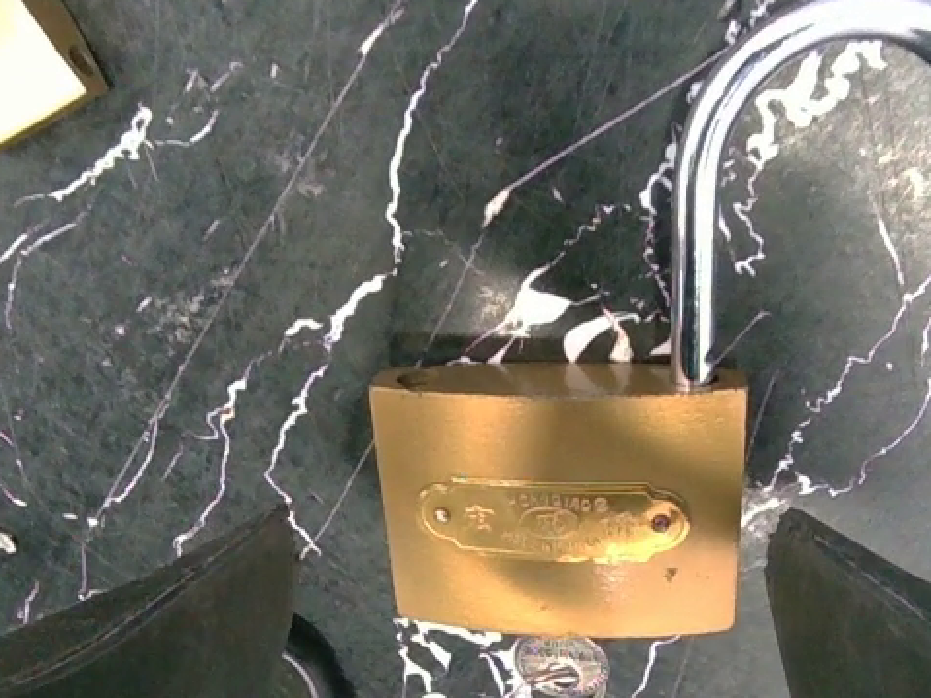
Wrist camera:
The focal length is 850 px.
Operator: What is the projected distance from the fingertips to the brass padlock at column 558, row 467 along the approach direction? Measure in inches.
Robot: approx. 0.3 inches
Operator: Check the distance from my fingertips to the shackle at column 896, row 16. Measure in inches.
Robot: approx. 3.9 inches
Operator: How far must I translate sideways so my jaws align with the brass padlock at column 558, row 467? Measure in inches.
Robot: right 0.2 inches
